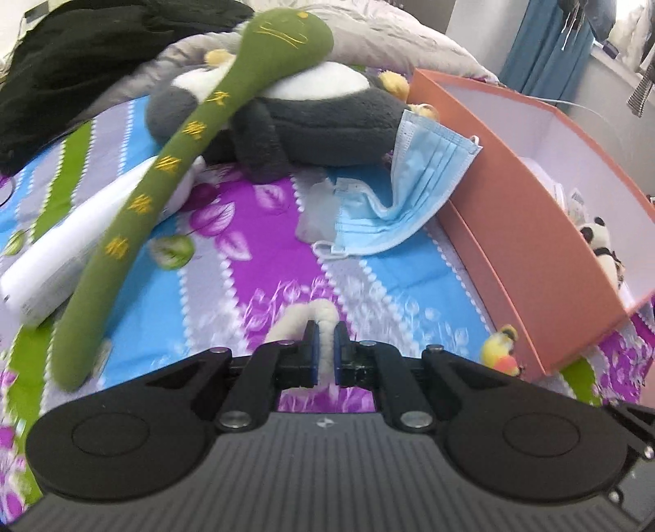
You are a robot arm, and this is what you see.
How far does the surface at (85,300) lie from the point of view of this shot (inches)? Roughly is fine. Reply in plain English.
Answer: The depth of the surface at (85,300) is 7 inches.
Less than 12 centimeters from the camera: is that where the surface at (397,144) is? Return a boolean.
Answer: False
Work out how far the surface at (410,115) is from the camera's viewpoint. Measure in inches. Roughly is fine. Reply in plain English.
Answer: Looking through the camera, the surface at (410,115) is about 10 inches away.
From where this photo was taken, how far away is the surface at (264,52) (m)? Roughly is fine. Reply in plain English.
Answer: From the lens, the surface at (264,52) is about 0.25 meters away.
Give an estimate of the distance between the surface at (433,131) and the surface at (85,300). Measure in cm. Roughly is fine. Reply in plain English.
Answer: As the crow flies, the surface at (433,131) to the surface at (85,300) is 32 centimeters.
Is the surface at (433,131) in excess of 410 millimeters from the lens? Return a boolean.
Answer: False
